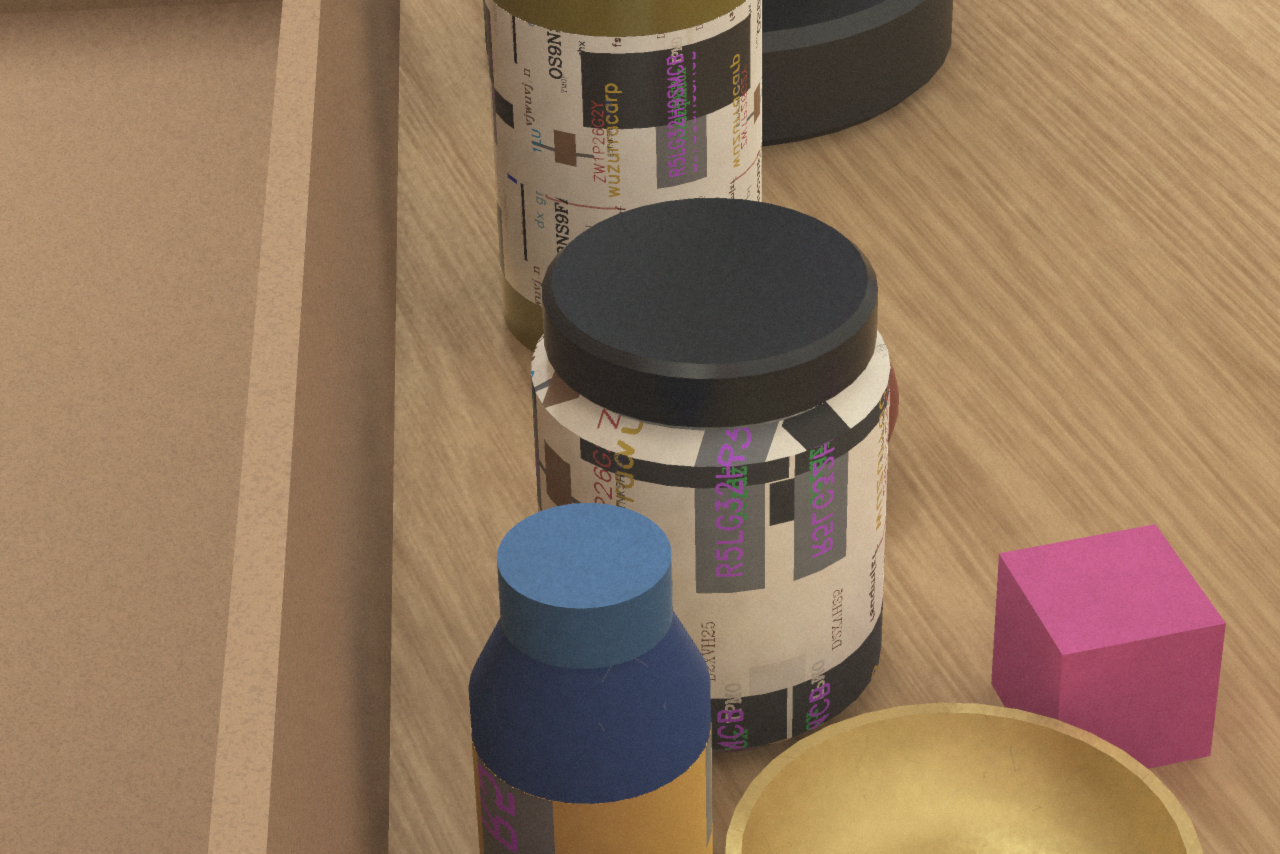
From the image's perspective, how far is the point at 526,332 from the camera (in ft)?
2.374

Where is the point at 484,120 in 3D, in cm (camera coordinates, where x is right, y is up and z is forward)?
(-4.4, 8.6, 82.4)

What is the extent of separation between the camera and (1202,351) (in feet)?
2.357

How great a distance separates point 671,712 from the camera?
0.504 m

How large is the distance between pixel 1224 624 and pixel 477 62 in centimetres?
35.3

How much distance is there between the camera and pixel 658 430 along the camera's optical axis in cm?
55.4

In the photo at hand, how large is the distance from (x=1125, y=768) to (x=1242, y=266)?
226mm

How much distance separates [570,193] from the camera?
690mm

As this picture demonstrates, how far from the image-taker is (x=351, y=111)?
0.585 m

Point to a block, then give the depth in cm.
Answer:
[1111, 643], 57.1 cm

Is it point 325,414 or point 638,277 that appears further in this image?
point 638,277

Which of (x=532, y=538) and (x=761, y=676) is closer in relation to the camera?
(x=532, y=538)

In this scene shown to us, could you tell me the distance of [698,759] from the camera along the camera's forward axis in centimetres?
51.5

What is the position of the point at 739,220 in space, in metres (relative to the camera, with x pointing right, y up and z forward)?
(0.020, 0.041, 0.587)

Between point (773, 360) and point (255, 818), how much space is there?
9.04 inches

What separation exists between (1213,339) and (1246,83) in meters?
0.137

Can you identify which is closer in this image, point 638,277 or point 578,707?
point 578,707

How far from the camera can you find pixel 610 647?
49.5cm
